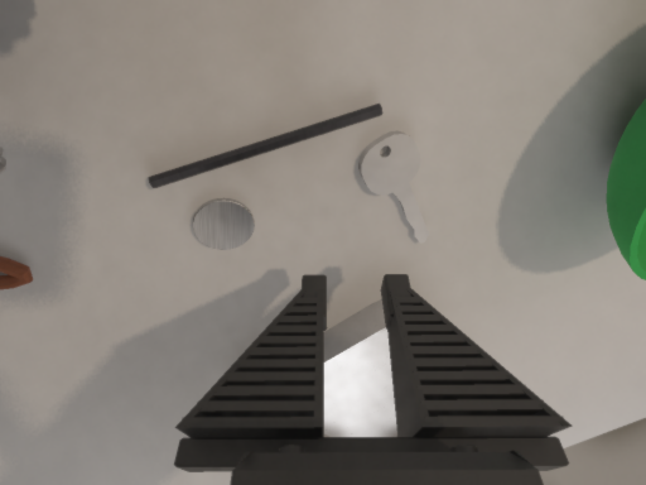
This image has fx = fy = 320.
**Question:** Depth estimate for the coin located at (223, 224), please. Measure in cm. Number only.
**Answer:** 10.9

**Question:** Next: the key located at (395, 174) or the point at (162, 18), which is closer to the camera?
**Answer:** point at (162, 18)

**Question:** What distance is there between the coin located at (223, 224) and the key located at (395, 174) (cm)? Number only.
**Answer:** 6.2

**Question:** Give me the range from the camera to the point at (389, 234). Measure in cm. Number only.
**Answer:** 13.5

